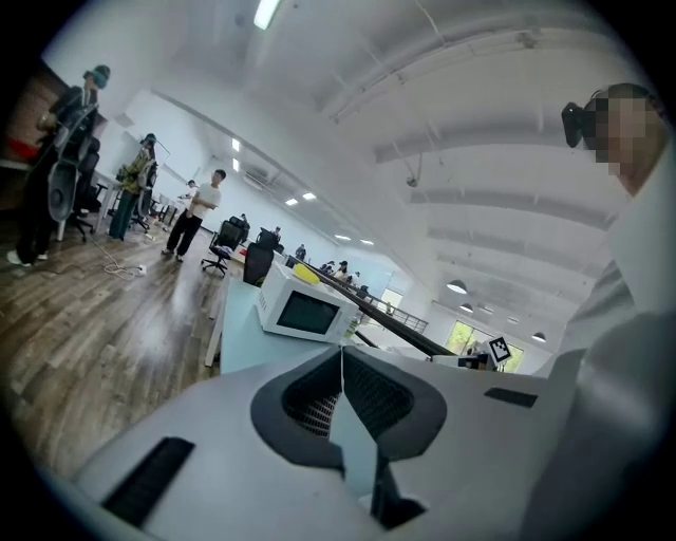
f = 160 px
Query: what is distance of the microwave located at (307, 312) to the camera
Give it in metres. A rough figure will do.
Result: Approximately 0.67 m.
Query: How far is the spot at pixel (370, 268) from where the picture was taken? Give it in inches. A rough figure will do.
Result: It's roughly 214 in from the lens.
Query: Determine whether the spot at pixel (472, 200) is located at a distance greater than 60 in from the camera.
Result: yes
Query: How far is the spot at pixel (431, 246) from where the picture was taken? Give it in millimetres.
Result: Roughly 4875 mm from the viewpoint.
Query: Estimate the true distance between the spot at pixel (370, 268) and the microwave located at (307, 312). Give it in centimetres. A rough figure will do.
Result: Close to 493 cm.
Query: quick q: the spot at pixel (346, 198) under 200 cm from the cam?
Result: no
